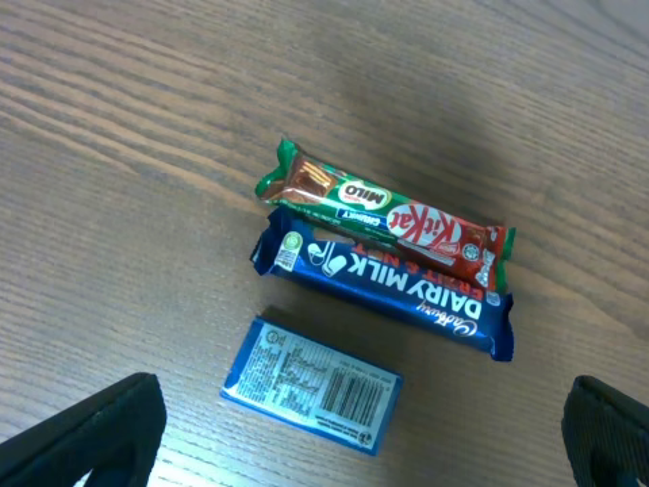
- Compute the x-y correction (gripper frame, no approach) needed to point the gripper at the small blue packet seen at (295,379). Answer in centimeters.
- 2.9 cm left and 7.1 cm down
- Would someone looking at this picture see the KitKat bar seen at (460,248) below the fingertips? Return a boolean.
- false
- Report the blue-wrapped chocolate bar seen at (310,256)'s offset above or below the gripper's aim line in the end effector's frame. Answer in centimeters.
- 3.1 cm down
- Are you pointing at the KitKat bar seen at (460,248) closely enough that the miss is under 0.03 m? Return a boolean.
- false
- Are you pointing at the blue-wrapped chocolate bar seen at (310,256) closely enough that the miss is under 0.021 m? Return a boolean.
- false
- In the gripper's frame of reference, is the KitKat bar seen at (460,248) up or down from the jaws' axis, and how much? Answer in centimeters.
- 3.2 cm down
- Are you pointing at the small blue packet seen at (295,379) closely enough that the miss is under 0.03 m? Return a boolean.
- false
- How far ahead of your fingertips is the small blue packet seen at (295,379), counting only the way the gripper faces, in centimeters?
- about 8.1 cm
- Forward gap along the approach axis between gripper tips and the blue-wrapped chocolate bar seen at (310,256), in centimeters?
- about 12.5 cm
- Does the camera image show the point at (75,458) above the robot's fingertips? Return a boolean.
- false
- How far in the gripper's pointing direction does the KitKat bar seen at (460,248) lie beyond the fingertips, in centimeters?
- about 13.6 cm
